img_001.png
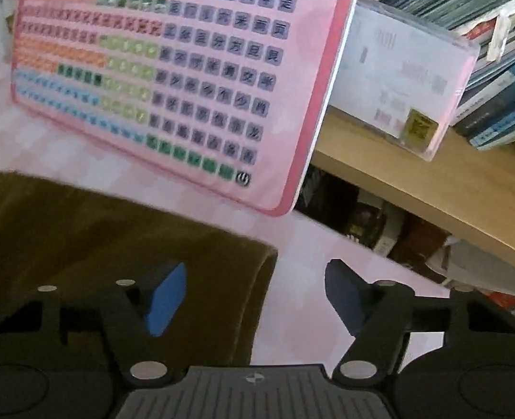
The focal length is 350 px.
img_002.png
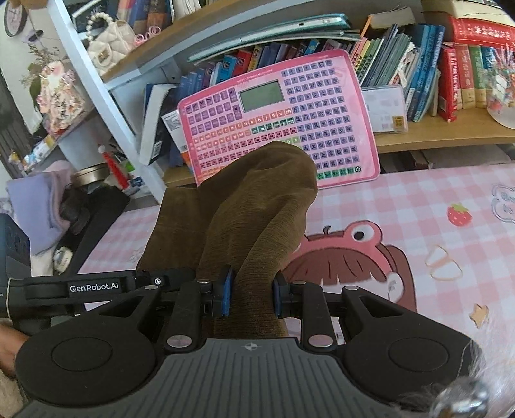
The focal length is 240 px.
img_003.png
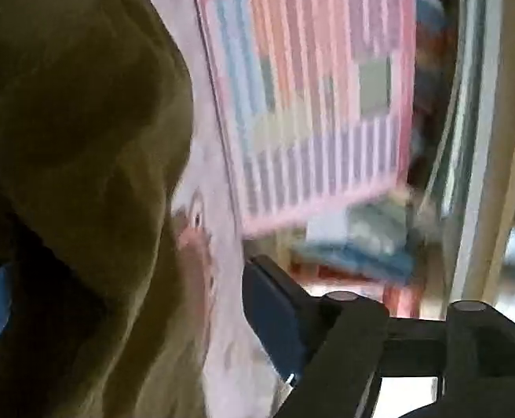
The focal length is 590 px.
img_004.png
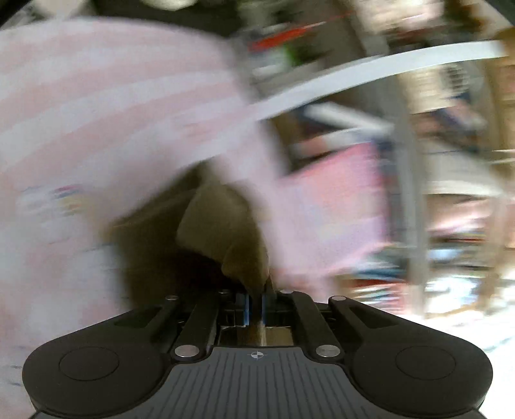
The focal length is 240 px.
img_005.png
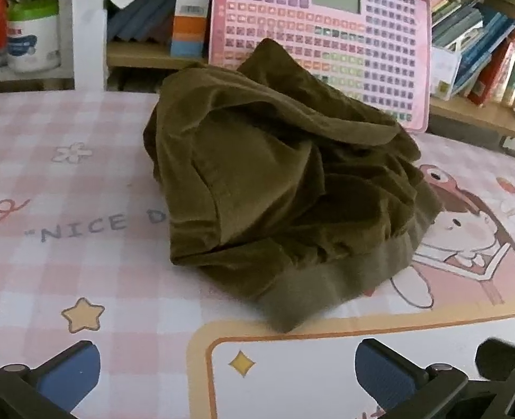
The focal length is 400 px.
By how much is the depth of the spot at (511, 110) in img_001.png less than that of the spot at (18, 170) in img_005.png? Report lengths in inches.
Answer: 4.5 inches.
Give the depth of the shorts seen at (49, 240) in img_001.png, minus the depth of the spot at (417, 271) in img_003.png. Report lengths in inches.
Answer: -27.6 inches.
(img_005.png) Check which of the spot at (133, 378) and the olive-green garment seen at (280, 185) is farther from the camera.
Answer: The olive-green garment seen at (280, 185).
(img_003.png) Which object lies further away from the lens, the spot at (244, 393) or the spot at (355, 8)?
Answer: The spot at (244, 393).
